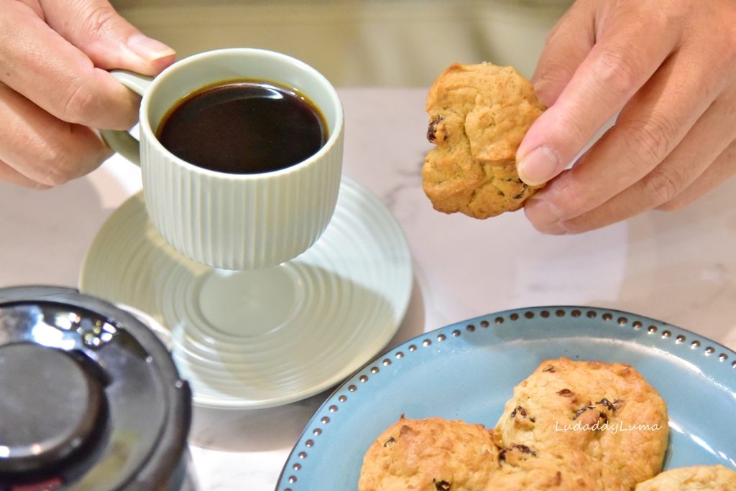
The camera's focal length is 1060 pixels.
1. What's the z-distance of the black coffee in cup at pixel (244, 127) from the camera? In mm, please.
The camera is 436 mm from the black coffee in cup at pixel (244, 127).
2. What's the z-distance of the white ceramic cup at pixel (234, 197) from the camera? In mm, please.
The camera is 402 mm from the white ceramic cup at pixel (234, 197).
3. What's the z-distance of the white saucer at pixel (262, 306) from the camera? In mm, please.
The camera is 481 mm from the white saucer at pixel (262, 306).
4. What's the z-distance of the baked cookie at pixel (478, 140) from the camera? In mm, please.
The camera is 418 mm from the baked cookie at pixel (478, 140).
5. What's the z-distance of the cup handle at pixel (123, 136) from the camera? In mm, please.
The camera is 451 mm from the cup handle at pixel (123, 136).
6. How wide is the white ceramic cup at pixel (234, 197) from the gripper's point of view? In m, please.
That'd be about 0.088 m.
